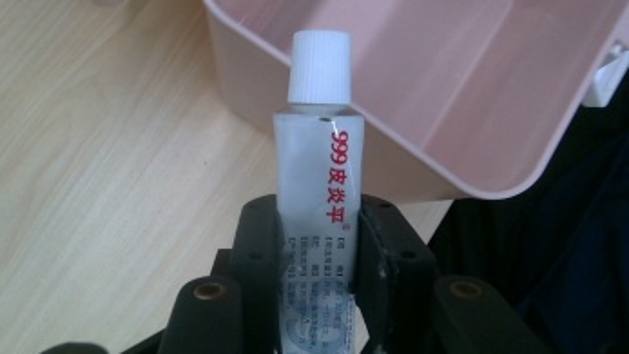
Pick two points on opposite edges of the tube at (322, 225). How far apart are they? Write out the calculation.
Real span ~ 1.8 cm
Edges: (282, 225), (358, 226)
Apparent span = sqrt((358 - 282)**2 + (226 - 225)**2) = 76 px
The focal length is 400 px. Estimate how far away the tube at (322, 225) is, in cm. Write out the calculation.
Depth = focal length * real span / apparent span = 400 * 1.8 / 76 = 9.5 cm
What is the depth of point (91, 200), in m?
0.255
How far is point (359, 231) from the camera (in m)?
0.095
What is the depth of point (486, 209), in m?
0.370
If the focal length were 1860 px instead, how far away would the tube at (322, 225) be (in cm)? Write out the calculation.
Depth = focal length * real span / apparent span = 1860 * 1.8 / 76 = 44.1 cm
